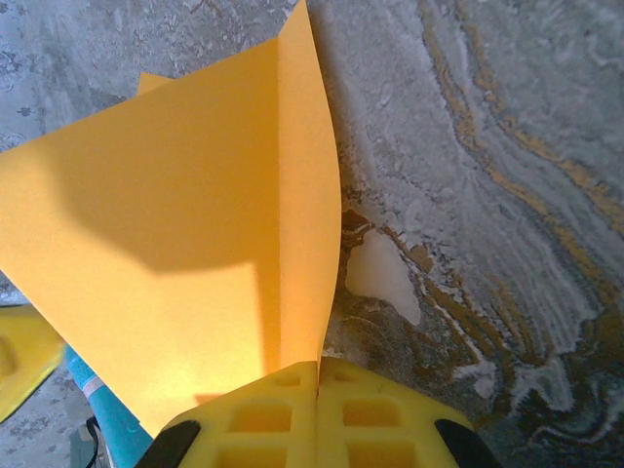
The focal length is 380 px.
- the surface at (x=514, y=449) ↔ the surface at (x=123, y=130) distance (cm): 11.7
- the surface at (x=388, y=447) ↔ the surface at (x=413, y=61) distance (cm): 6.4
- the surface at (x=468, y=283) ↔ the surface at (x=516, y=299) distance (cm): 0.8
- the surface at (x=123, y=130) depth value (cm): 10.4
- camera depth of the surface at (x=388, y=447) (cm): 5.8
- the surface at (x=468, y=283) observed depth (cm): 6.8
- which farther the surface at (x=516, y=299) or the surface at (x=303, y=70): surface at (x=303, y=70)
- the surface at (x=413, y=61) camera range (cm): 6.7
